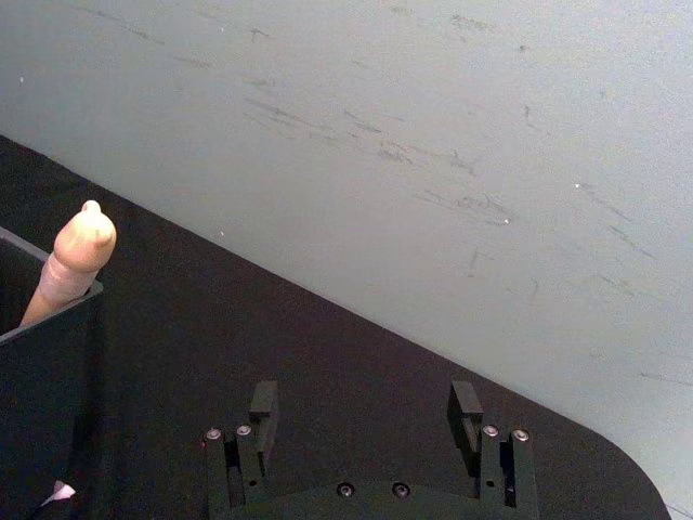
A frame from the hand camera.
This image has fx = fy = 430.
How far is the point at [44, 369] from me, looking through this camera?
16.0 cm, roughly.
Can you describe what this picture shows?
A robot gripper is held over a dark surface beside a scuffed wall, with a rounded, peach-coloured object sticking out of a container on the left.
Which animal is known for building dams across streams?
Beavers are known for building dams across streams.
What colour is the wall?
Light grey
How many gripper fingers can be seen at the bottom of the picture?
Two
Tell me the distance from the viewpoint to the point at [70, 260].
It's roughly 14.5 cm from the lens.
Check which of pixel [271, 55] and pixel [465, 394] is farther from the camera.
Pixel [271, 55], by depth.
